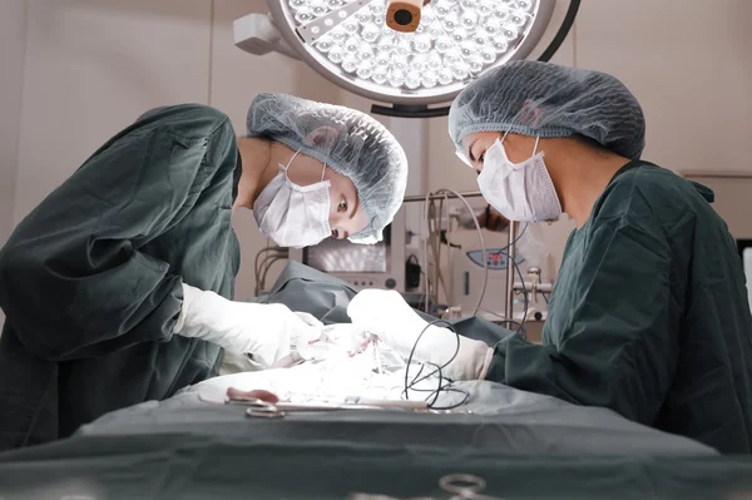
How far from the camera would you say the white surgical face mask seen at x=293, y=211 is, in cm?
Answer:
about 146.5 cm
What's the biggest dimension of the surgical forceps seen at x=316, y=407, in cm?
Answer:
about 19.8 cm
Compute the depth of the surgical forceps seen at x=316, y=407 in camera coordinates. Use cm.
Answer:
about 98.1 cm
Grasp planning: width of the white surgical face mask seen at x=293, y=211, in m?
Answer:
about 0.144 m
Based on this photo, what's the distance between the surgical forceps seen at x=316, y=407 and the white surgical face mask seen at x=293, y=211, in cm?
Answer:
about 53.8 cm
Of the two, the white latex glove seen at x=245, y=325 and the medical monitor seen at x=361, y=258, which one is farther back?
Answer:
the medical monitor
